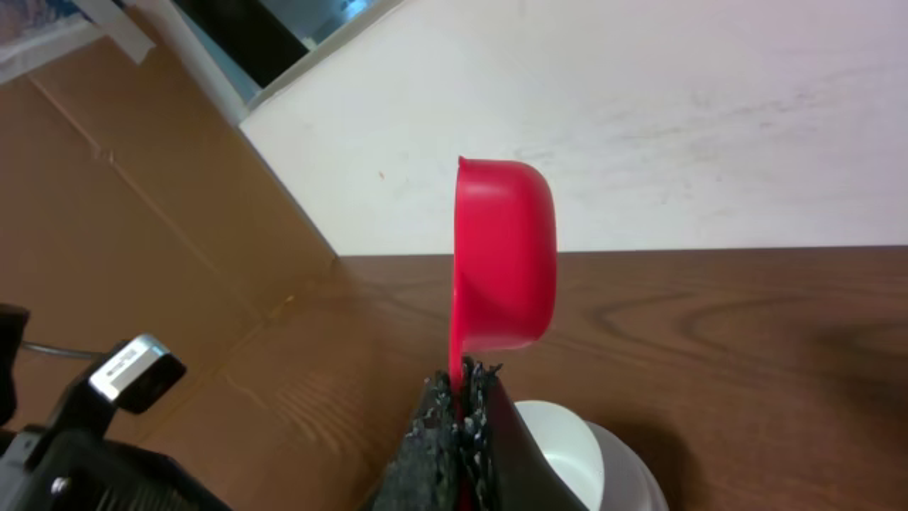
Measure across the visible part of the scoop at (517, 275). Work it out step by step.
Physical span ≈ 2.2 cm
Edges: (453, 272), (555, 277)
Span in pixels = sqrt((555 - 453)^2 + (277 - 272)^2) = 102 px
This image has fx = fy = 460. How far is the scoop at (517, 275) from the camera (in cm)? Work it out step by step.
Depth = focal length * physical span / span in pixels = 460 * 2.2 / 102 = 9.9 cm
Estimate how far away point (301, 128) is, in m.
0.814
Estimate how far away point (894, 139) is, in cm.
33.1
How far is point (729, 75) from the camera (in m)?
0.365
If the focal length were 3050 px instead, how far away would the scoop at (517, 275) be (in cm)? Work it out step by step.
Depth = focal length * physical span / span in pixels = 3050 * 2.2 / 102 = 65.8 cm
